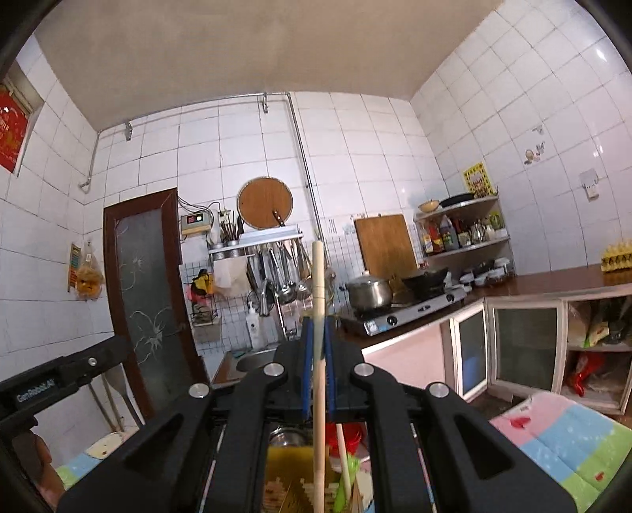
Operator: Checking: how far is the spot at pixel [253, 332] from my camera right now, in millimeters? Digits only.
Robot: 1369
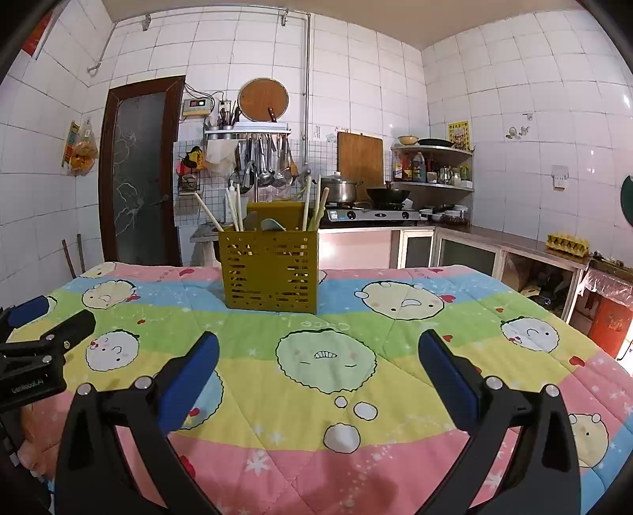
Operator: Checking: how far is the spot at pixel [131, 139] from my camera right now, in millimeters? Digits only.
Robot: 1184
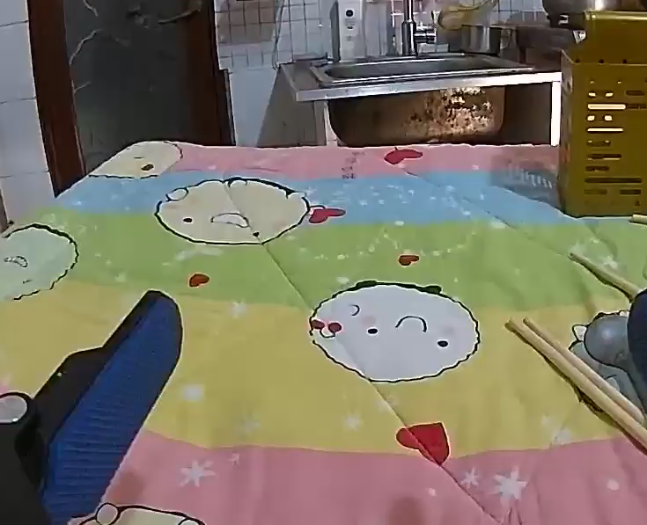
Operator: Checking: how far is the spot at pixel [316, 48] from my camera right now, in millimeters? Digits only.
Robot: 1585
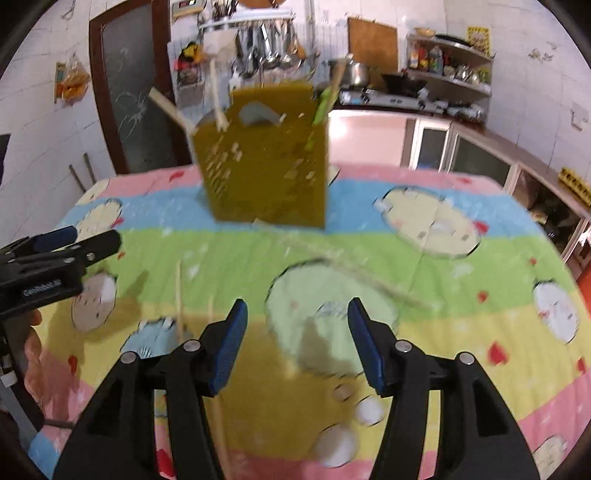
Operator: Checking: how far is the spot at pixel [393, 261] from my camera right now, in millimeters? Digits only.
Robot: 221
